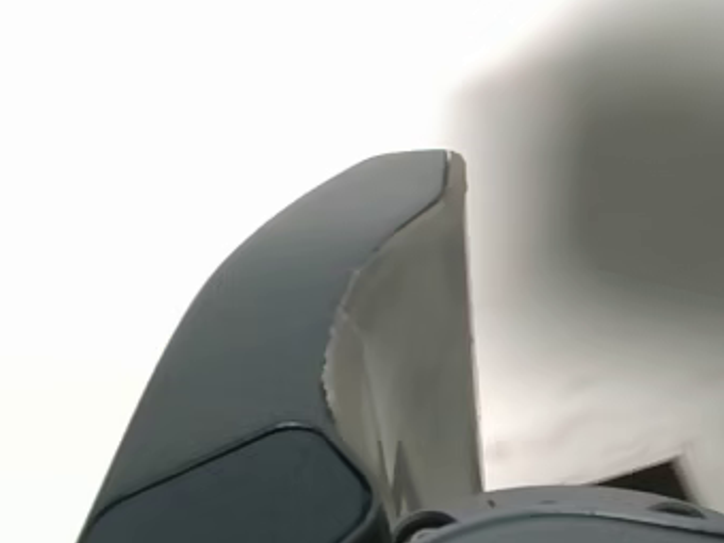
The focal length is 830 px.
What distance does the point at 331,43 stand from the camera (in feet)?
0.671

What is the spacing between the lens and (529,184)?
21.6 centimetres

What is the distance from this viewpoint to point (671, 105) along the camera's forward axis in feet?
0.650

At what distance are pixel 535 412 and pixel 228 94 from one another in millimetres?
130

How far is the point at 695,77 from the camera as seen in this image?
0.636ft

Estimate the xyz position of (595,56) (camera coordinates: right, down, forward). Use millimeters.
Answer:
(57, -52, 195)

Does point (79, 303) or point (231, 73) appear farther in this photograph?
point (79, 303)

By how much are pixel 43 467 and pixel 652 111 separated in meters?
0.231

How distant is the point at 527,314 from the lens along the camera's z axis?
0.776ft

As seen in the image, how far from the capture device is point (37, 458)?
0.971ft

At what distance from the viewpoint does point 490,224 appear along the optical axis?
0.733 feet

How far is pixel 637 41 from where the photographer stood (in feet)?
0.629

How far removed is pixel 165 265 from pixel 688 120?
150 mm

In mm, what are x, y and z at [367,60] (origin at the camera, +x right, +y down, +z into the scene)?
(2, -52, 205)

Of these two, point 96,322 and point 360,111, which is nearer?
point 360,111

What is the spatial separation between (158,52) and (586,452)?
0.172 meters

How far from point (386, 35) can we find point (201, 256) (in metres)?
0.085

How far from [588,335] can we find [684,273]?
3.3 cm

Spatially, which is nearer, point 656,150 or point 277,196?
point 656,150

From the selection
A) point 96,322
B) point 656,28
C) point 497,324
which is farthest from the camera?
point 96,322

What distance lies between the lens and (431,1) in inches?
7.68

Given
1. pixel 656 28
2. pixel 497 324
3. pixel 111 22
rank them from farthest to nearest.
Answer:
pixel 497 324, pixel 111 22, pixel 656 28

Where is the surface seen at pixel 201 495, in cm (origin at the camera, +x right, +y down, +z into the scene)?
(-1.4, 1.9, 7.4)
